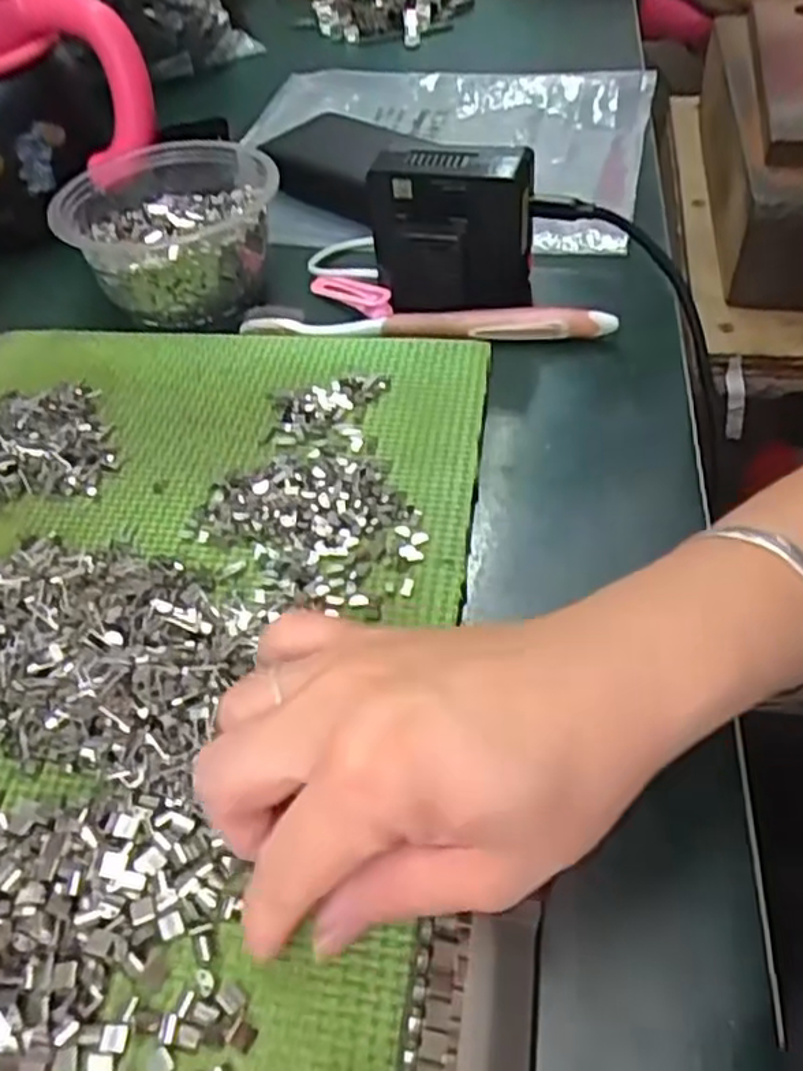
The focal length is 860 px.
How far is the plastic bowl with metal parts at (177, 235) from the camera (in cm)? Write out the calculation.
Edge pixels: (47, 222), (267, 222)
Real size parallel to the image plane ≈ 12.0 cm
Apparent size = 267 - 47 = 220 px
Depth = focal length × real size / apparent size = 860 × 12.0 / 220 = 46.9 cm
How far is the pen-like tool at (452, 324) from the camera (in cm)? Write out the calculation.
Edge pixels: (241, 324), (619, 324)
Real size parallel to the image plane ≈ 18.5 cm
Apparent size = 619 - 241 = 378 px
Depth = focal length × real size / apparent size = 860 × 18.5 / 378 = 42.1 cm
